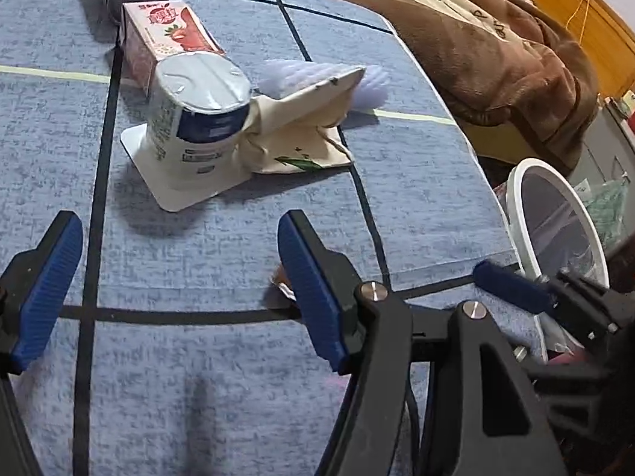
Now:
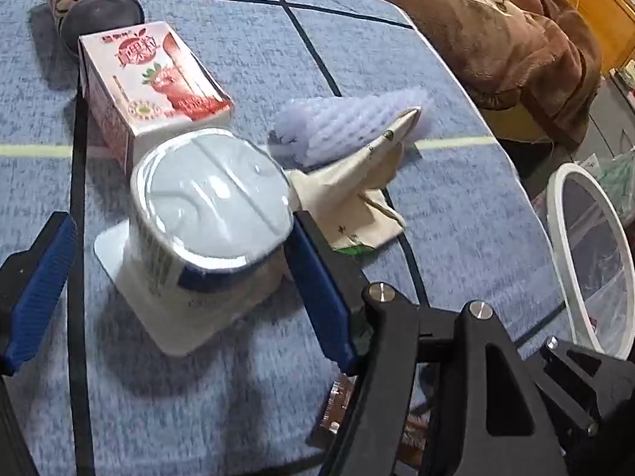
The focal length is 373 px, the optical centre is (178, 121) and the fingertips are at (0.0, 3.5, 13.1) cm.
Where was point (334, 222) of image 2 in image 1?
[291, 143]
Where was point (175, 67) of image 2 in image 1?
[188, 29]
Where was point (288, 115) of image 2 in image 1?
[266, 68]
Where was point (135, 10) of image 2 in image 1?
out of view
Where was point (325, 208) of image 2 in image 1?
[279, 118]
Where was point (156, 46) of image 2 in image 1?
[175, 14]
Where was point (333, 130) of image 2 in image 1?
[297, 78]
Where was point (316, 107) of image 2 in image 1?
[286, 62]
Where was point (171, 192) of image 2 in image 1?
[178, 74]
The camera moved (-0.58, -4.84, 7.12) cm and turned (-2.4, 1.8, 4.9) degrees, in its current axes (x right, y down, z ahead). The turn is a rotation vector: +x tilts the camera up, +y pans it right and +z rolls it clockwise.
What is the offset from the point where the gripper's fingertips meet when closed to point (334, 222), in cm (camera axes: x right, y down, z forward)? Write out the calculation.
Match in image 1: (291, 143)
Lens distortion: too large to triangulate
Estimated depth ~ 15.3 cm
Right of the camera ~ 7.0 cm
Down from the camera ~ 4.5 cm
Offset = (right, down, depth) - fingertips = (7.0, 4.5, 15.3) - (0.0, 3.5, 13.1) = (7.0, 1.0, 2.2) cm
Between the fingers? no
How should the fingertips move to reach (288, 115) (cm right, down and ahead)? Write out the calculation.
Match in image 1: (266, 68)
Lens distortion: small
Without the rotation = (266, 68) rotated by (2.4, -1.8, -4.9) degrees = (249, 46)
Parallax in y = 46 - 115 = -69 px
Pixels from centre = 46 - 121 = -75 px
Depth = (focal length * move down - pixels from centre * move ahead) / parallax = (373 * (-4.84) - (-75) * 7.12) / (-69) = (-1805.32 - (-534)) / (-69) = -1271.32 / (-69) = 18.4 cm
Right of the camera ~ 5.6 cm
Down from the camera ~ -0.3 cm
Offset = (right, down, depth) - fingertips = (5.6, -0.3, 18.4) - (0.0, 3.5, 13.1) = (5.6, -3.8, 5.3) cm
Between the fingers? no
